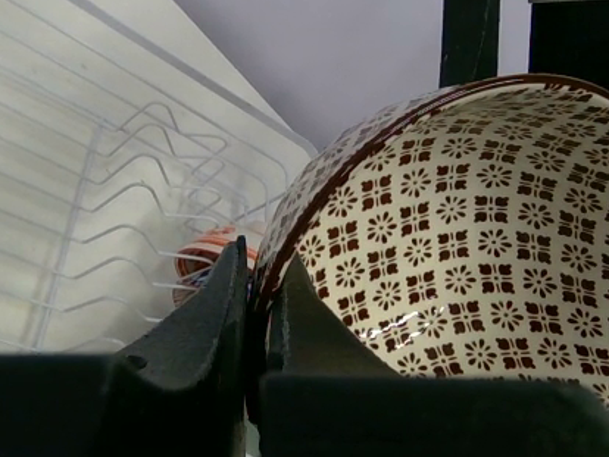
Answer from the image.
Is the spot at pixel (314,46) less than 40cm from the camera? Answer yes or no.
No

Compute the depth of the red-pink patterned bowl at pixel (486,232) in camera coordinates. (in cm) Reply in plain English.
18.4cm, roughly.

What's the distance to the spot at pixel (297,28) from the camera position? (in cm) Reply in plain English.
Roughly 73.0cm.

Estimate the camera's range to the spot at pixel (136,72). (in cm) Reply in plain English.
Depth: 60.3cm.

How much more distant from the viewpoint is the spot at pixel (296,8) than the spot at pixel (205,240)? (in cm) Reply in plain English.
That's about 27.3cm.

